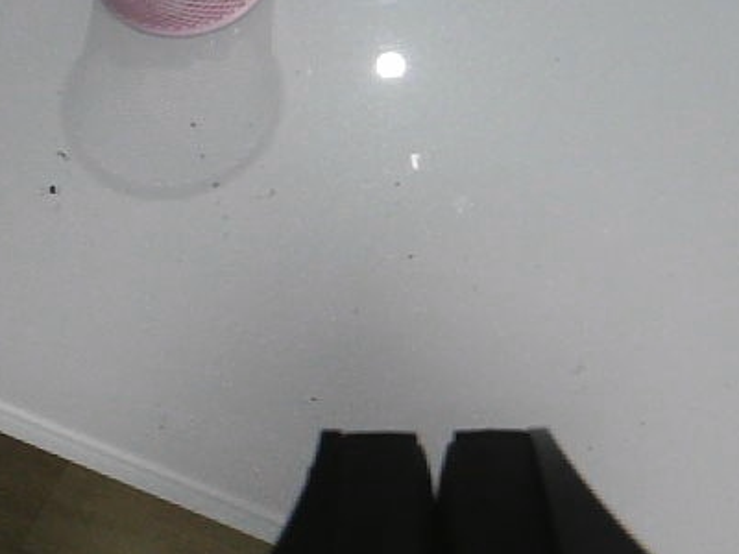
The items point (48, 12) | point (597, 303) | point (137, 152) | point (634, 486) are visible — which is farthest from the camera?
point (48, 12)

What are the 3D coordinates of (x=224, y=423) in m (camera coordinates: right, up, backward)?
(-0.054, -0.055, -0.347)

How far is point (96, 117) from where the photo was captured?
393 mm

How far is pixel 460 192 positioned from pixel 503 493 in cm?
27.9

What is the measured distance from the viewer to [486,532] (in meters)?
0.096

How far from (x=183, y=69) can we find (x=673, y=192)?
215 millimetres

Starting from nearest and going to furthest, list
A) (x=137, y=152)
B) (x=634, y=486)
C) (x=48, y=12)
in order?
(x=634, y=486)
(x=137, y=152)
(x=48, y=12)

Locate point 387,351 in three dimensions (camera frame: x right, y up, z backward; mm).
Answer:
(7, -29, -353)

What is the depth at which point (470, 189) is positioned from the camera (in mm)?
375

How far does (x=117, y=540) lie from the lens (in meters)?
1.099

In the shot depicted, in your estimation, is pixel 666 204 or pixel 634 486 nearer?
pixel 634 486

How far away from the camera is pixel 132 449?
345mm

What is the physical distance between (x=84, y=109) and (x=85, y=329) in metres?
0.098

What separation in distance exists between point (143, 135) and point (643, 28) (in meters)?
0.223

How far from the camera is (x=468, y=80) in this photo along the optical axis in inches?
15.43

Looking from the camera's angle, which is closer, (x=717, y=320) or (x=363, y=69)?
(x=717, y=320)

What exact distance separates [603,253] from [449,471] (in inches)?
10.63

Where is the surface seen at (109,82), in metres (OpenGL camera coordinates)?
(-0.111, 0.084, -0.398)

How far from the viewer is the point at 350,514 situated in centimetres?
9.6

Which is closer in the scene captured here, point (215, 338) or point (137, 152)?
point (215, 338)

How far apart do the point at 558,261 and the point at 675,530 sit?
0.110 m

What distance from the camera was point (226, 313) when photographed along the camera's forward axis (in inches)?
14.22

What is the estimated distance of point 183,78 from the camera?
398mm
